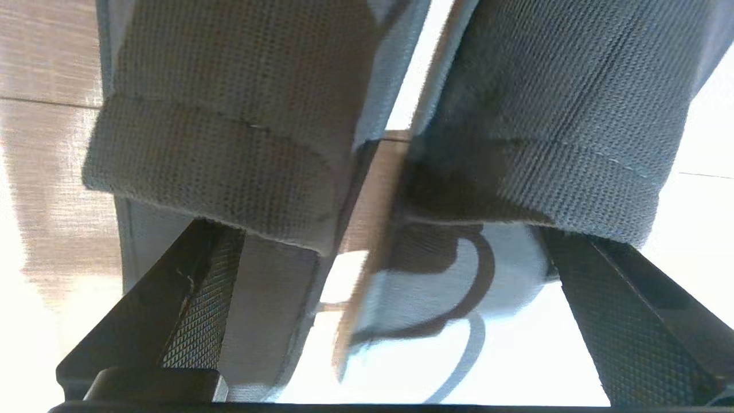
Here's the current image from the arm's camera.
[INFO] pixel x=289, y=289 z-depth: 16.2 centimetres
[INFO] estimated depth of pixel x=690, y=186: 17.5 centimetres
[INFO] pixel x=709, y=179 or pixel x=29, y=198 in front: pixel x=29, y=198
